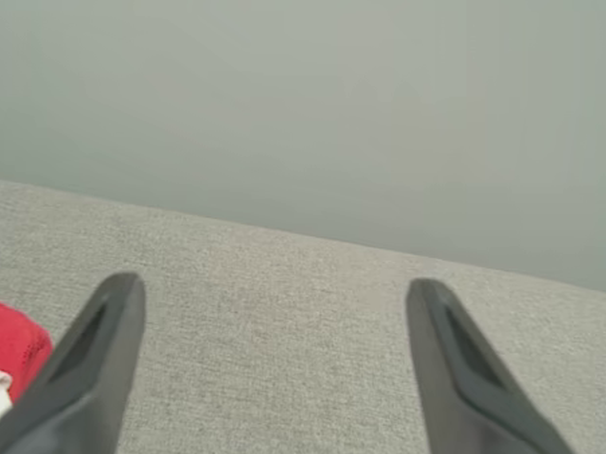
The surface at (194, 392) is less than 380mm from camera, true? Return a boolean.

True

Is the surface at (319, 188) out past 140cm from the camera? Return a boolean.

False

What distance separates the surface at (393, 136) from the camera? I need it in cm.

Close to 54.2cm.

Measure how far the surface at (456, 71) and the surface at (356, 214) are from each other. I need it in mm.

142mm or so.

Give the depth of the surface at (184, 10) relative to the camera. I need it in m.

Depth: 0.497m.

